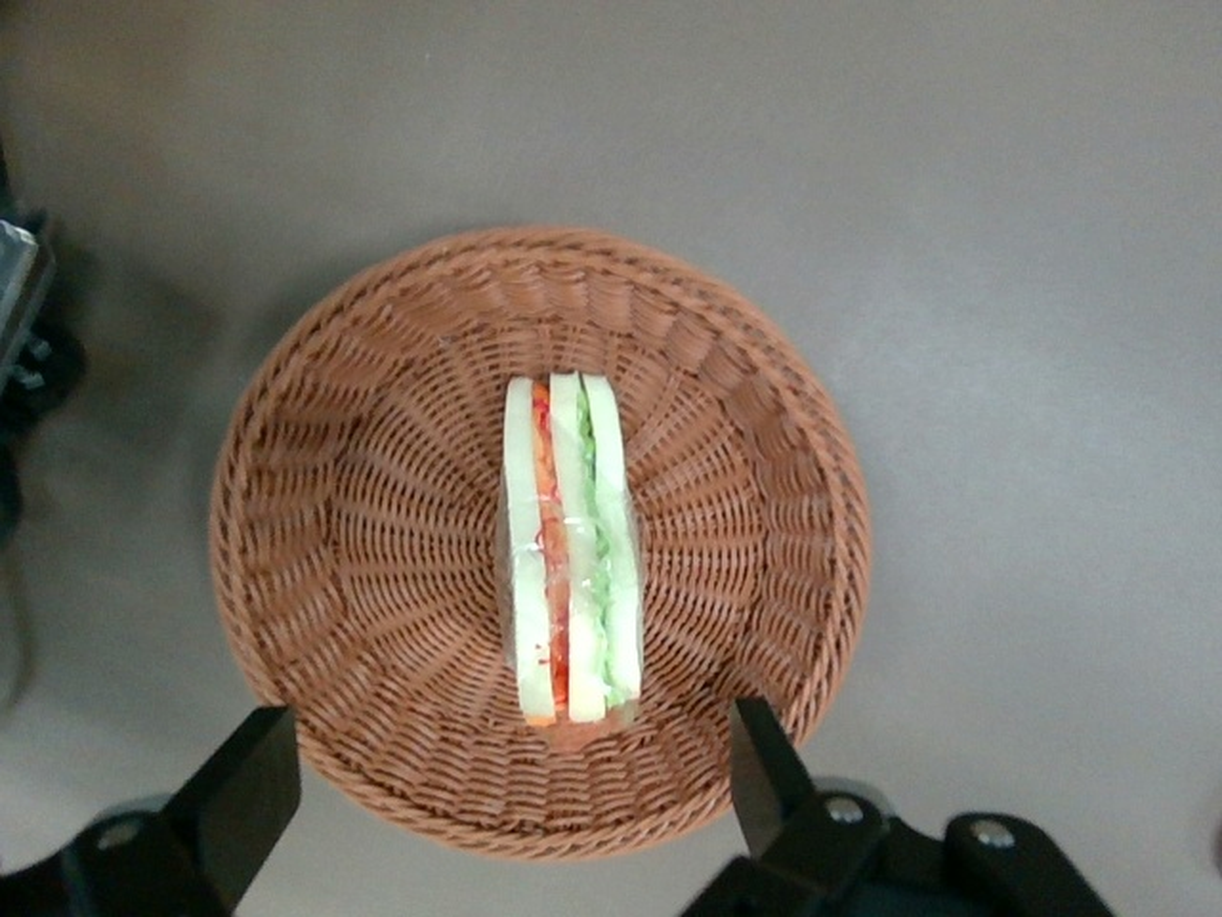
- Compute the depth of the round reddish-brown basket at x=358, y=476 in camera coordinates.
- 14.2 inches
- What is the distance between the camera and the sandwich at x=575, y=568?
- 11.1 inches
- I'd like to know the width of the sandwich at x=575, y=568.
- 1.9 inches
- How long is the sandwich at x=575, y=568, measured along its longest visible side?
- 5.9 inches
